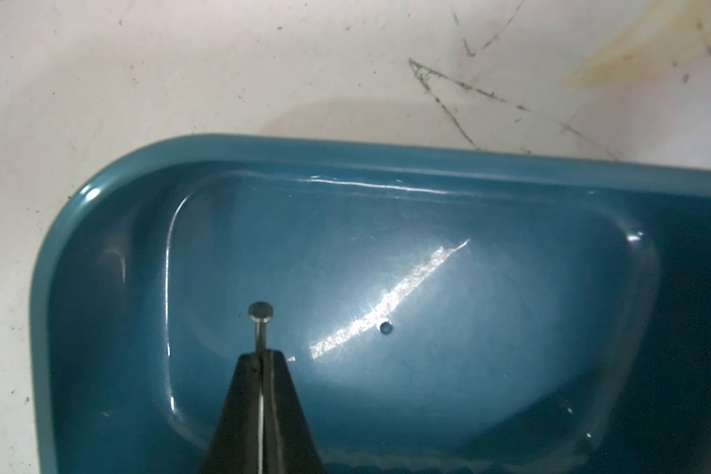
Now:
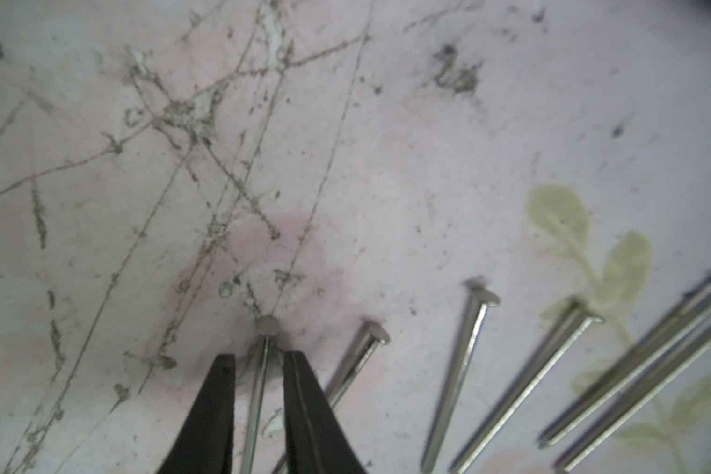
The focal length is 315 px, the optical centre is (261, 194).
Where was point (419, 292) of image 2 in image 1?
out of view
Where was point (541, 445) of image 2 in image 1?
out of view
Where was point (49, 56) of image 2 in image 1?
out of view
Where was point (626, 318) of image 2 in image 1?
out of view
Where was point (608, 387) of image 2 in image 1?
out of view
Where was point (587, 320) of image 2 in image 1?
out of view
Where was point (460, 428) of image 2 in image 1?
out of view
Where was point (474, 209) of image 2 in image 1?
out of view
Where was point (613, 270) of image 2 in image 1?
out of view
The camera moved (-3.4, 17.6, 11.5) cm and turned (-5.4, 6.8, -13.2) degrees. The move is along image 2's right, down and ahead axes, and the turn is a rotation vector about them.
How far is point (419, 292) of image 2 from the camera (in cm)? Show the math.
Same point in image 1: out of view, so can't triangulate
Estimated depth: about 9.4 cm
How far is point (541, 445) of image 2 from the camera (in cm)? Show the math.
Same point in image 1: out of view, so can't triangulate
Estimated depth: about 11.3 cm
